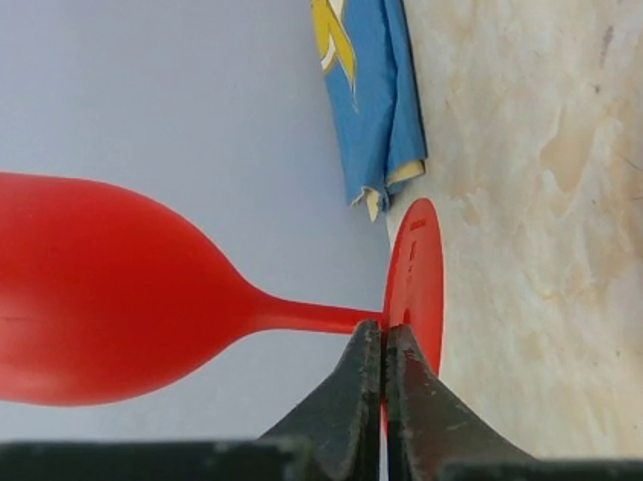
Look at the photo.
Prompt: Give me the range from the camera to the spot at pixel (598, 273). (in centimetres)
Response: 20.9 cm

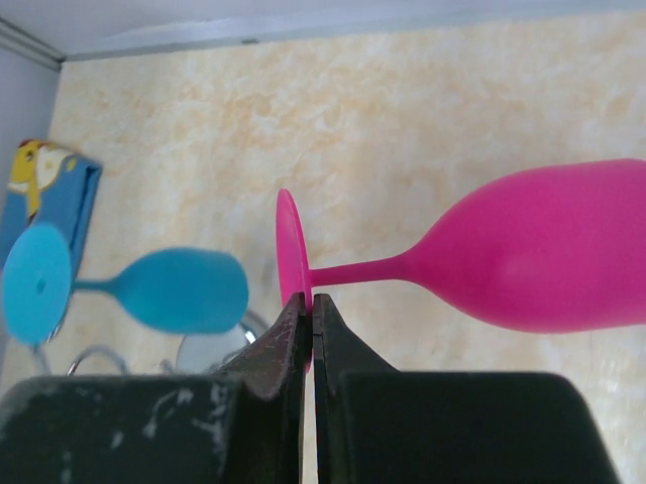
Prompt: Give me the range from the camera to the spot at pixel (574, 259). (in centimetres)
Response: 15.0 cm

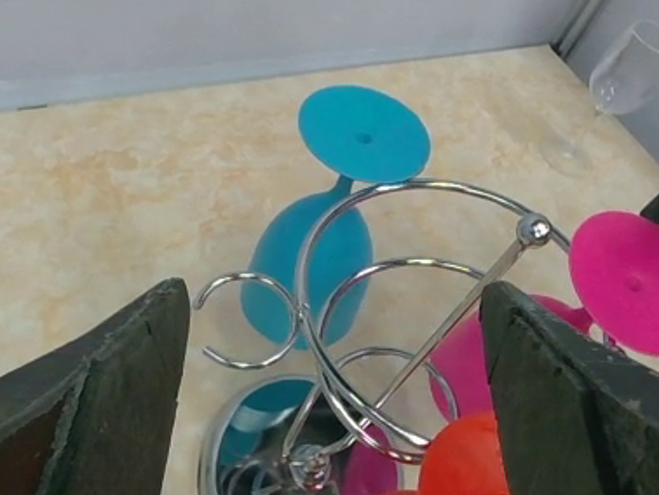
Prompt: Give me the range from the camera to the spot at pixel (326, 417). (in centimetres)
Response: 50.6 cm

